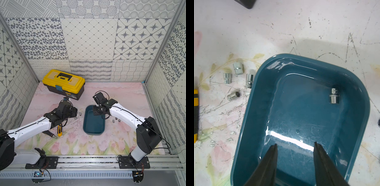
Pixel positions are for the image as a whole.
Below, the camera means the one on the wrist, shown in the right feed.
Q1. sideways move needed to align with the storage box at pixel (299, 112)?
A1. Right by 1.0 cm

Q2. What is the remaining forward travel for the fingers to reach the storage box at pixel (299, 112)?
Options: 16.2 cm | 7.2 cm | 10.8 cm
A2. 10.8 cm

